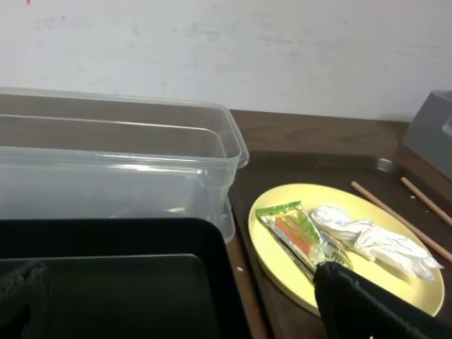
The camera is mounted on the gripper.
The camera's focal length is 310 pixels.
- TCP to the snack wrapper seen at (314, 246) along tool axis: 0.179 m
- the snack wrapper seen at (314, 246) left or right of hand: right
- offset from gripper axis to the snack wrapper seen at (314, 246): right: 0.135 m, down: 0.138 m
